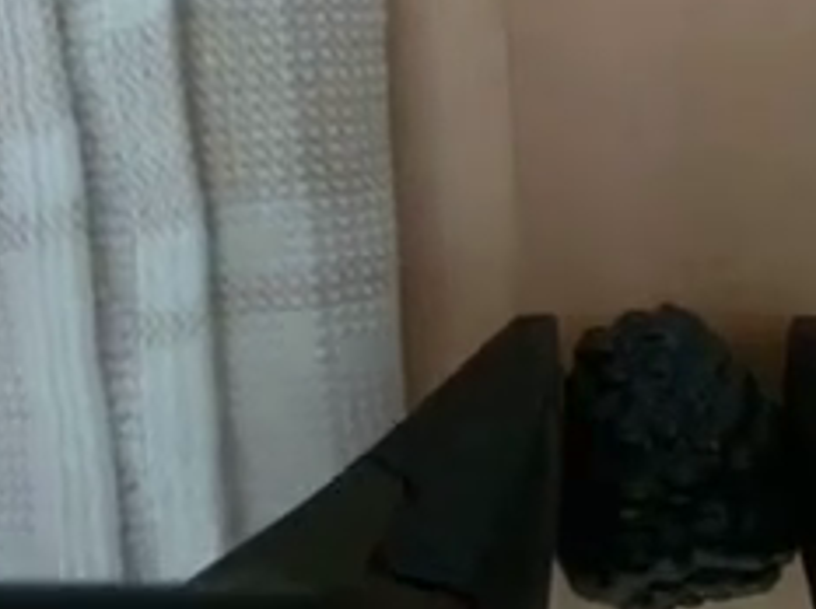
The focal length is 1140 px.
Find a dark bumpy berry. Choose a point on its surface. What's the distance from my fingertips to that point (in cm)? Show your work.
Where the fingertips would meet: pixel (679, 366), depth ≈ 11.0 cm
Dark bumpy berry: pixel (670, 470), depth ≈ 8.5 cm
Ahead = object depth - fingertip depth = 8.5 - 11.0 = -2.5 cm
Right of the fingertips ≈ -0.3 cm
Down from the fingertips ≈ 0.4 cm
Distance = √(ahead² + right² + down²) = √((-2.5)² + (-0.3)² + 0.4²) = 2.5 cm
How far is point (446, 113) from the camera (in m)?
0.097
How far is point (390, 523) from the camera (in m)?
0.065
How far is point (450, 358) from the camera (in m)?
0.098
